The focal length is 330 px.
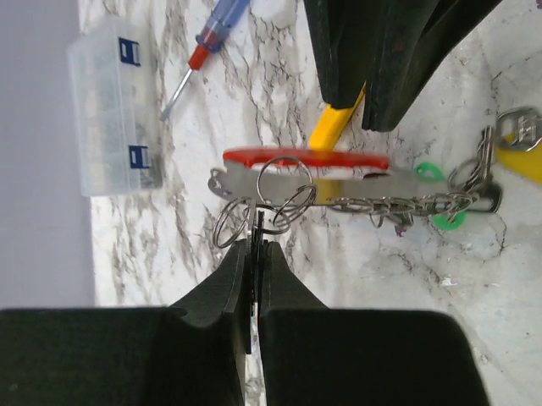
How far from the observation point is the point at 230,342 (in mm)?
67

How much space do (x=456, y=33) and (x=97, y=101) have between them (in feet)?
1.381

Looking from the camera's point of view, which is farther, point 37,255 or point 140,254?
point 37,255

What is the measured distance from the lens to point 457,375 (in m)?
0.030

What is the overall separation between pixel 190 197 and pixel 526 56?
318 millimetres

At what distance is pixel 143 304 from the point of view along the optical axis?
471mm

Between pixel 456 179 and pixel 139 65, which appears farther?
pixel 139 65

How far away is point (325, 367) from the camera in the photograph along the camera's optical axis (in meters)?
0.030

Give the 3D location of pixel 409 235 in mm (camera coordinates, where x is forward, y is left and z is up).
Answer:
(236, -97, -20)

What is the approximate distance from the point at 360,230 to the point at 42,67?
1.699 feet

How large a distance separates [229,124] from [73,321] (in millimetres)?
316

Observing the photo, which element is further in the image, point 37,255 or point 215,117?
point 37,255

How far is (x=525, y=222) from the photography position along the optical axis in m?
0.194

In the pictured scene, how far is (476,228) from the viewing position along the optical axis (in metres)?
0.210

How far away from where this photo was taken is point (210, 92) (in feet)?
1.132

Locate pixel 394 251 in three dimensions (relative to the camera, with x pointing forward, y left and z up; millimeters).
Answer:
(244, -89, -33)

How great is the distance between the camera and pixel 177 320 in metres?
0.041

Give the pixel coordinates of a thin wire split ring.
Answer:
(230, 227)
